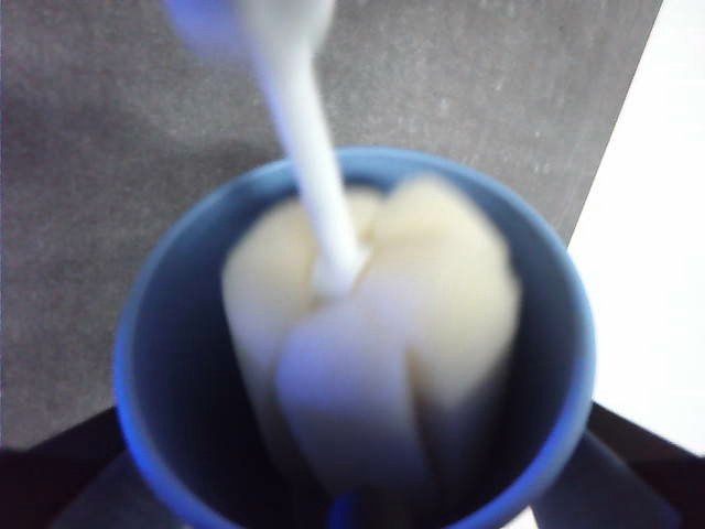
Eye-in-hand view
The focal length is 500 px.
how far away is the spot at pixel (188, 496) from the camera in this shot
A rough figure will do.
6 cm
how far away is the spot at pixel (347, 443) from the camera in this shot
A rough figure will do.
9 cm
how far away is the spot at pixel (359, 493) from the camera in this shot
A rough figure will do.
8 cm
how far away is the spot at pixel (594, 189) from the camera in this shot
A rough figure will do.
67 cm
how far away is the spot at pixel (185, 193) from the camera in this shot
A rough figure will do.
20 cm
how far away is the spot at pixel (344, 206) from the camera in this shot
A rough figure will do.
10 cm
